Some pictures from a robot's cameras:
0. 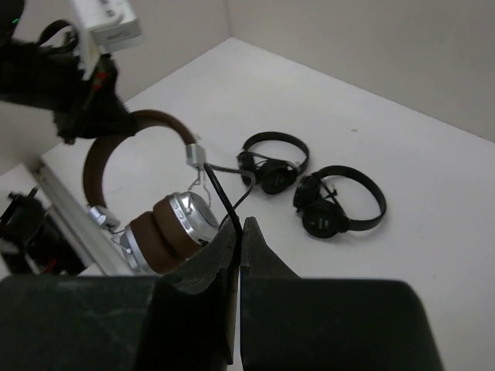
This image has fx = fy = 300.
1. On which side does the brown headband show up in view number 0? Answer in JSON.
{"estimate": "left"}
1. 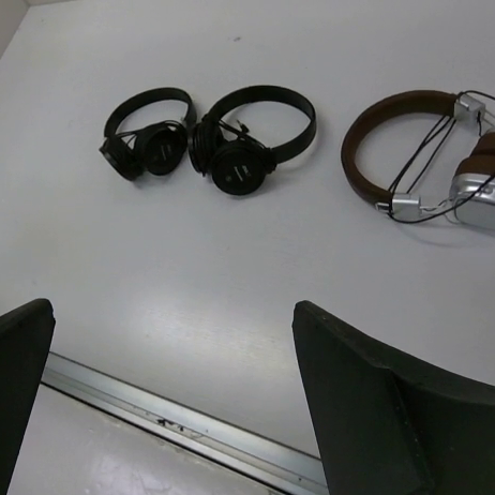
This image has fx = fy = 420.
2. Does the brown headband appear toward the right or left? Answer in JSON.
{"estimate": "right"}
